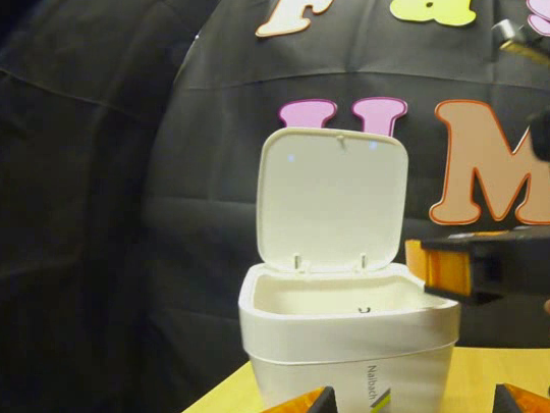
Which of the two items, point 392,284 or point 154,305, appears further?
point 154,305

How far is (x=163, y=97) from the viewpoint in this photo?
0.946m

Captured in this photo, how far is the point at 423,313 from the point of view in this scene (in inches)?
8.51

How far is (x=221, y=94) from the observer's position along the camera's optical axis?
86.3 centimetres

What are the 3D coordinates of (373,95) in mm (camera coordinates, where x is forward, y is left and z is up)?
(659, -196, 284)

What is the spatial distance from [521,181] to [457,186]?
0.140 meters

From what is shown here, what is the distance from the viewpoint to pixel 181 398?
97.8cm

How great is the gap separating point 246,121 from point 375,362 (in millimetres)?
725

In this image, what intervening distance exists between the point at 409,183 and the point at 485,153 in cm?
17.2

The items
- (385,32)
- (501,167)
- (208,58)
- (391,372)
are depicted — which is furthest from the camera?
(208,58)

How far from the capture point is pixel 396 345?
215 mm

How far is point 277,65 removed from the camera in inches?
30.86

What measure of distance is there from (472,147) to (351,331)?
51.8 cm

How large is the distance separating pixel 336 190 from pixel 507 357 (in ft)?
1.821

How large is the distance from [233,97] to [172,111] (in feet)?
0.775

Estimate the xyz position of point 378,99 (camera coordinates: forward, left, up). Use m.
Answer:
(0.648, -0.205, 0.270)

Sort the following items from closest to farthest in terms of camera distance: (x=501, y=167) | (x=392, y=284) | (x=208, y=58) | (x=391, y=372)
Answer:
(x=391, y=372), (x=392, y=284), (x=501, y=167), (x=208, y=58)

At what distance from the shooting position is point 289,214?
0.390 m

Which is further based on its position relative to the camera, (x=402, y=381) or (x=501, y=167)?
(x=501, y=167)

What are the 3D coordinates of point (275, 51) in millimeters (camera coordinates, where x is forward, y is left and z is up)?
(792, 45, 467)

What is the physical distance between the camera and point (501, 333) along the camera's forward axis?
0.536 meters

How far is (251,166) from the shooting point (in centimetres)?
79.7
